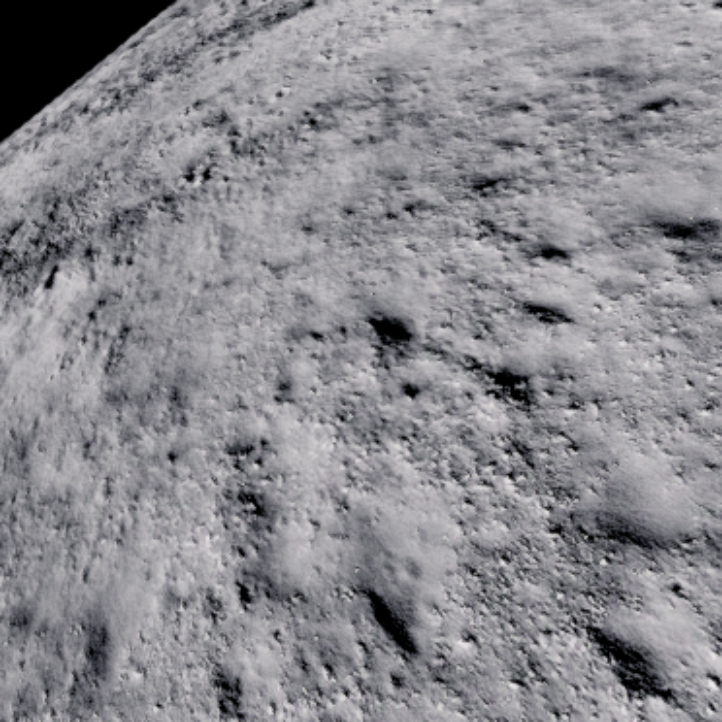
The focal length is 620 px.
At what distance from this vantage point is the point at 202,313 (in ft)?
40.7

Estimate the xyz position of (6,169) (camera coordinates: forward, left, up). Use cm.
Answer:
(4322, 2494, 1351)

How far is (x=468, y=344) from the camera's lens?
8.35 meters

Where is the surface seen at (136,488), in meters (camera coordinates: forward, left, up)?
(9.88, 3.54, -1.98)

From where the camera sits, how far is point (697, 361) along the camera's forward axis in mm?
6602

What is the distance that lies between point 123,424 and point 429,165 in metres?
7.37

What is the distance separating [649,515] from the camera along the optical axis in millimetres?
5939

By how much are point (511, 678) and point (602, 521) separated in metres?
1.69

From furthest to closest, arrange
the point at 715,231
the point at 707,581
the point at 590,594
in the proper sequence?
1. the point at 715,231
2. the point at 590,594
3. the point at 707,581

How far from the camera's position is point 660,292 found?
735 centimetres

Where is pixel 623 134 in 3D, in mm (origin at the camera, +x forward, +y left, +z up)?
(9336, -4010, 3466)

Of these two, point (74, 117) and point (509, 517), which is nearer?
point (509, 517)

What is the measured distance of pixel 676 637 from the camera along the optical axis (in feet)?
17.3

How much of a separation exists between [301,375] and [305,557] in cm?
301

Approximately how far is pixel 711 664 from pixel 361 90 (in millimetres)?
14223

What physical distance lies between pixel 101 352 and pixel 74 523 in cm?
452

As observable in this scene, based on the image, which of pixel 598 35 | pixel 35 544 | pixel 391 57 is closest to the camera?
pixel 35 544

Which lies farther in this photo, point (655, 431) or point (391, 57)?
point (391, 57)

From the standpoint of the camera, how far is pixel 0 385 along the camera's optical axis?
15059mm

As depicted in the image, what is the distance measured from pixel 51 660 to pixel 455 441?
613 cm

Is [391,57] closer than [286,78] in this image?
Yes

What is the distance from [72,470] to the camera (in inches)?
436

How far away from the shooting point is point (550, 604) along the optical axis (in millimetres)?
5905
